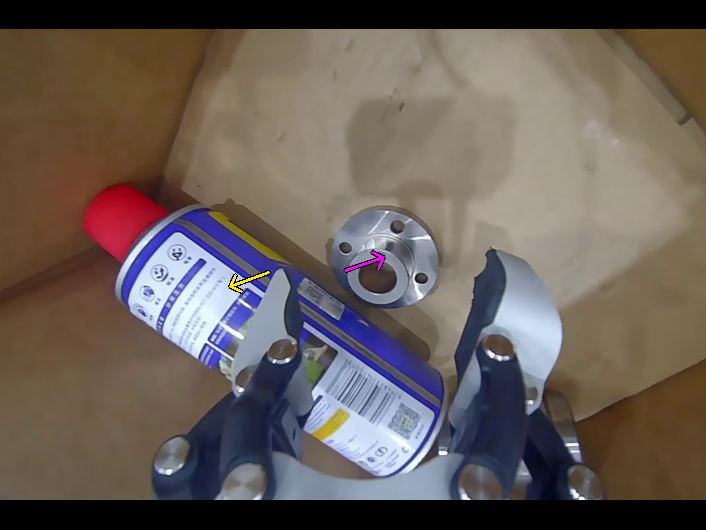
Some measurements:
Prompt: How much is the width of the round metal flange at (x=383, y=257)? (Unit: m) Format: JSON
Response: {"value_m": 0.050}

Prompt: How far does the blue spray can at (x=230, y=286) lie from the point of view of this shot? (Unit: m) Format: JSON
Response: {"value_m": 0.132}

